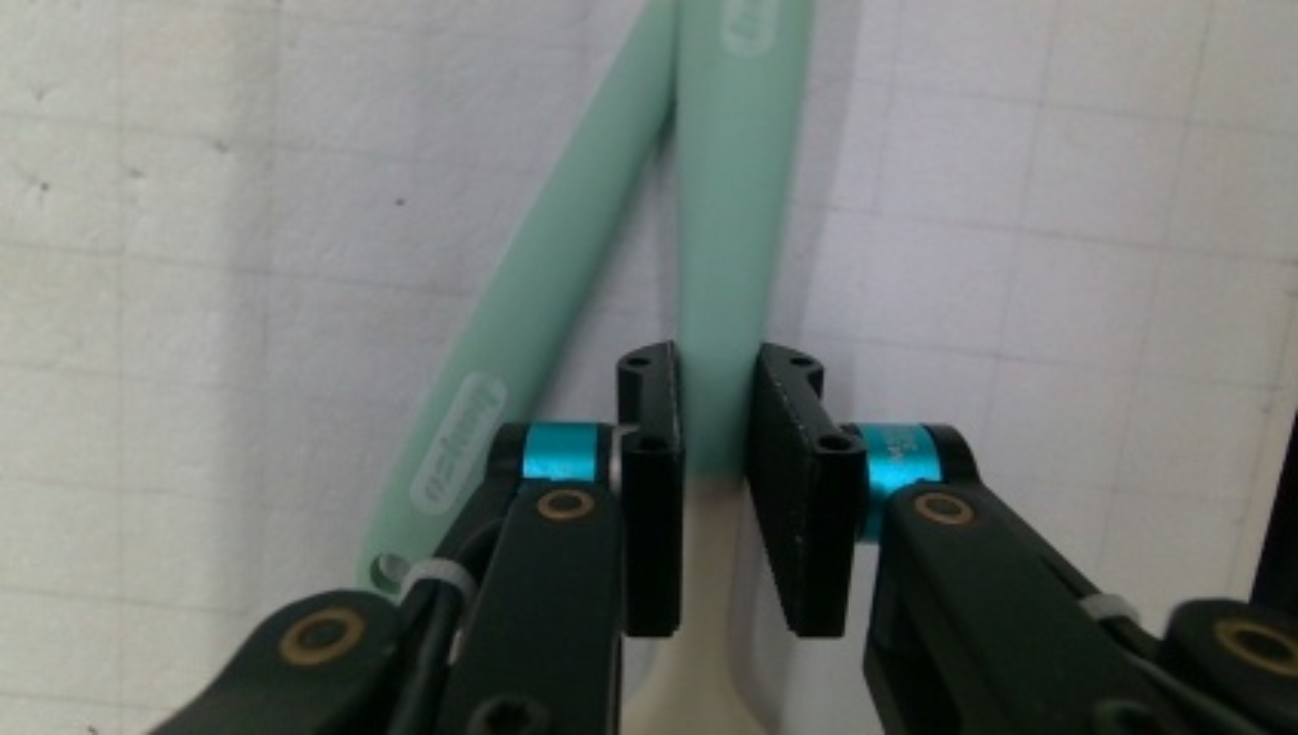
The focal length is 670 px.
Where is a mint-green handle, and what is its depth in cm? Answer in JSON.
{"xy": [494, 378], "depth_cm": 10.3}
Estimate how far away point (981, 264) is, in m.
0.106
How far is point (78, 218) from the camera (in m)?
0.105
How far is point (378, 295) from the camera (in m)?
0.107
